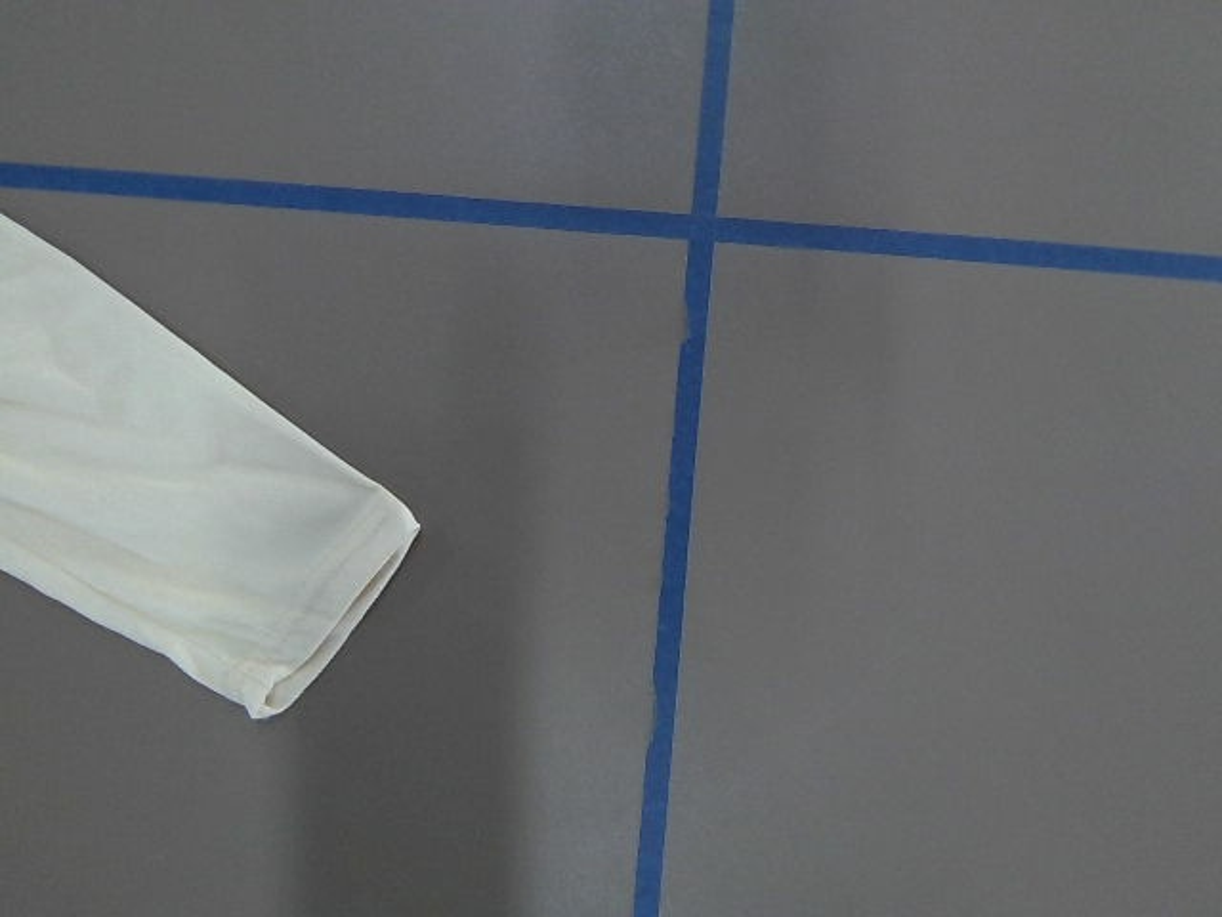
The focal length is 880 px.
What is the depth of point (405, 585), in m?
0.349
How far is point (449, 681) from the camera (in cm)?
34.8
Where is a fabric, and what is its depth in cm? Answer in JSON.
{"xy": [167, 507], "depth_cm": 34.6}
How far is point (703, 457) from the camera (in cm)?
34.9
